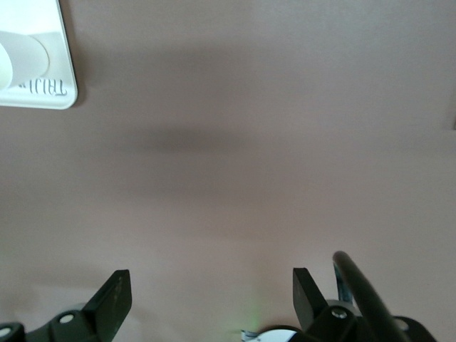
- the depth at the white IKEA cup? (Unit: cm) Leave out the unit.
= 36
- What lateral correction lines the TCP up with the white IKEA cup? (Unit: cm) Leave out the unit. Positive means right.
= -26
